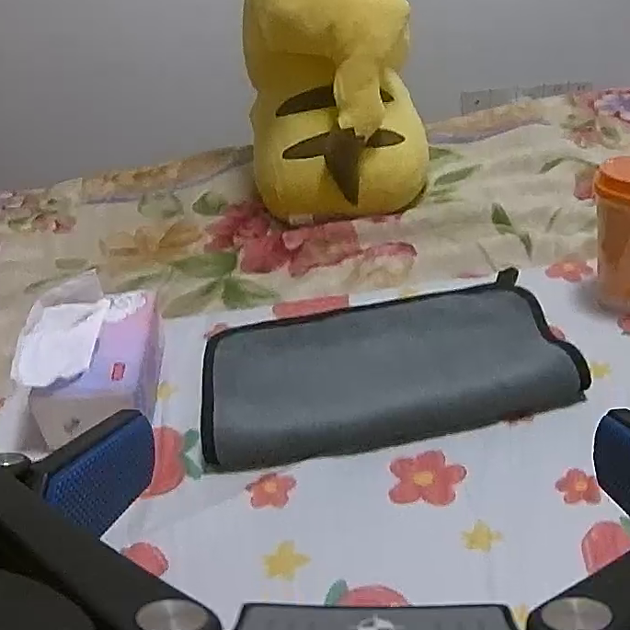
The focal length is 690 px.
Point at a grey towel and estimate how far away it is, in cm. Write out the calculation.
Pixel: (383, 372)
Endpoints: (199, 412), (557, 336)
Apparent size = √((557 − 199)² + (412 − 336)²) = 366 px
Real size ≈ 30.1 cm
Depth = focal length × real size / apparent size = 690 × 30.1 / 366 = 56.7 cm
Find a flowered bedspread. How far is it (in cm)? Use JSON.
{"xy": [429, 542], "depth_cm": 40.2}
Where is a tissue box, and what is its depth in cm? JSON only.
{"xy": [102, 360], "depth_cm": 49.8}
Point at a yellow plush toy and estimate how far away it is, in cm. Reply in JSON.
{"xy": [337, 63], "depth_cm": 78.6}
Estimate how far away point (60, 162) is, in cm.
174.3
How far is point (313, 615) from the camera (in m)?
0.061
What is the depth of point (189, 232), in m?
0.894
